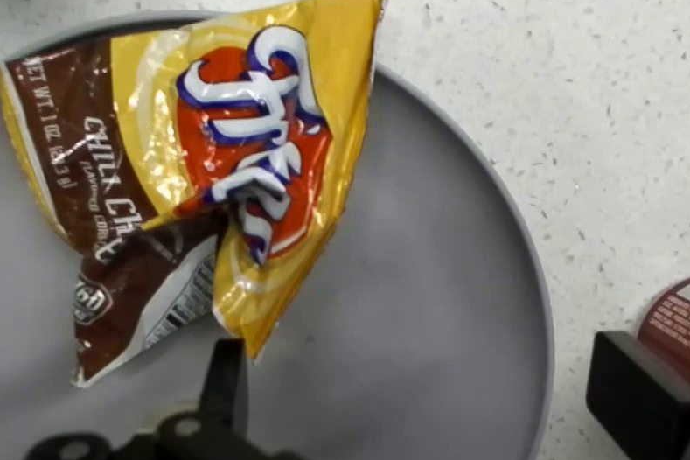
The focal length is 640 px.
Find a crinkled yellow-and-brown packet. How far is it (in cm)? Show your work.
Location: (190, 126)
Edge pixels: (190, 26), (252, 356)
Size in the image = sqrt((252 - 190)^2 + (356 - 26)^2) = 336 px
Actual size ≈ 10.9 cm
Distance = focal length * actual size / size in the image = 640 * 10.9 / 336 = 20.8 cm
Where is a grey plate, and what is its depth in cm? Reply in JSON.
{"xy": [403, 368], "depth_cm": 25.5}
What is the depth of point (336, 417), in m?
0.26
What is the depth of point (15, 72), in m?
0.21
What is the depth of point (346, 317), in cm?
25.0
